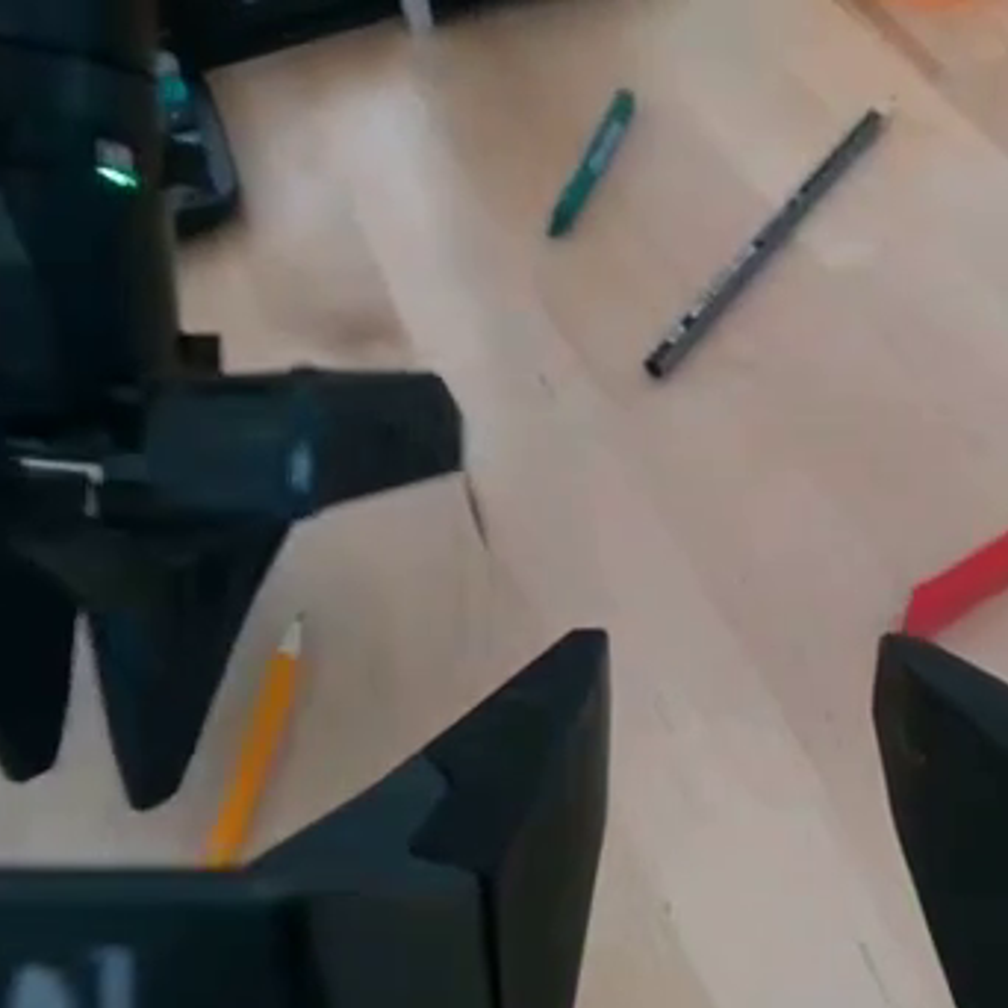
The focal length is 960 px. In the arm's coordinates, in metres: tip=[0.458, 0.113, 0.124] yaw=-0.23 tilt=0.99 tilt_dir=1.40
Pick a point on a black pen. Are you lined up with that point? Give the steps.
Black pen: pixel (673, 352)
Going straight down, the gripper lands at: (741, 947)
Offset right in the picture ≈ -0.012 m
Offset up in the picture ≈ 0.179 m
Picture right, in the arm's axes = (cos(yaw), sin(yaw)) = (cos(-0.23), sin(-0.23)) = (0.974, -0.228)
Picture up, in the arm's axes = (-sin(yaw), cos(yaw)) = (0.228, 0.974)
Move = offset right * picture right + offset up * picture up = -0.012 * (0.974, -0.228) + 0.179 * (0.228, 0.974) = (0.029, 0.177) m
Goal = tip + move = (0.458, 0.113) + (0.029, 0.177) = (0.487, 0.290) m
Distance to move = sqrt(0.029^2 + 0.177^2) = 0.179 m
Lined up (within 0.02 m)? 0.179 >= 0.02, so no
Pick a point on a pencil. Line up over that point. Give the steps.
Pencil: pixel (284, 664)
Going straight down, the gripper lands at: (741, 947)
Offset right in the picture ≈ -0.121 m
Offset up in the picture ≈ 0.072 m
Picture right, in the arm's axes = (cos(yaw), sin(yaw)) = (cos(-0.23), sin(-0.23)) = (0.974, -0.228)
Picture up, in the arm's axes = (-sin(yaw), cos(yaw)) = (0.228, 0.974)
Move = offset right * picture right + offset up * picture up = -0.121 * (0.974, -0.228) + 0.072 * (0.228, 0.974) = (-0.101, 0.098) m
Goal = tip + move = (0.458, 0.113) + (-0.101, 0.098) = (0.357, 0.211) m
Distance to move = sqrt((-0.101)^2 + 0.098^2) = 0.141 m
Lined up before the move (within 0.02 m)? 0.141 >= 0.02, so no
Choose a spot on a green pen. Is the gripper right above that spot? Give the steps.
Green pen: pixel (614, 128)
Going straight down, the gripper lands at: (741, 947)
Offset right in the picture ≈ -0.034 m
Offset up in the picture ≈ 0.299 m
Picture right, in the arm's axes = (cos(yaw), sin(yaw)) = (cos(-0.23), sin(-0.23)) = (0.974, -0.228)
Picture up, in the arm's axes = (-sin(yaw), cos(yaw)) = (0.228, 0.974)
Move = offset right * picture right + offset up * picture up = -0.034 * (0.974, -0.228) + 0.299 * (0.228, 0.974) = (0.035, 0.299) m
Goal = tip + move = (0.458, 0.113) + (0.035, 0.299) = (0.493, 0.412) m
Distance to move = sqrt(0.035^2 + 0.299^2) = 0.301 m
Lined up (within 0.02 m)? 0.301 >= 0.02, so no
